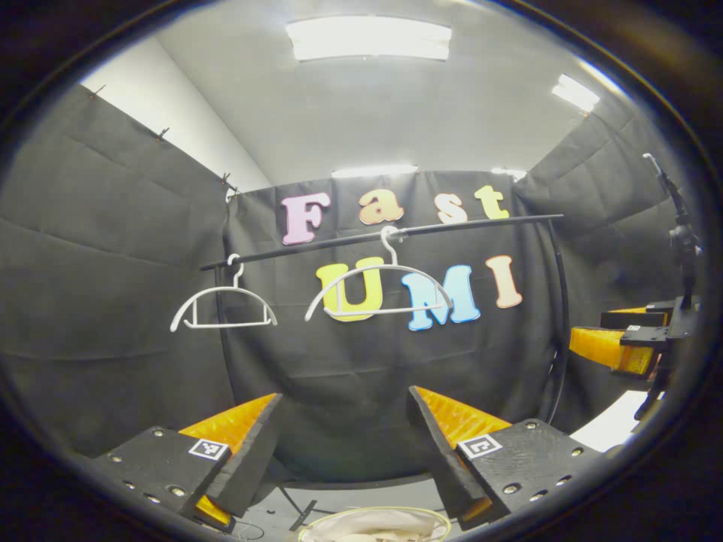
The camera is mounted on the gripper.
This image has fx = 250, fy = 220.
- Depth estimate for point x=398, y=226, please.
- ~128.8 cm
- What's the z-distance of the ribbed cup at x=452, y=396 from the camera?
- No ribbed cup in view
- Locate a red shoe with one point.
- Not in view
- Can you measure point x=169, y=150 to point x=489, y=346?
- ~203.2 cm
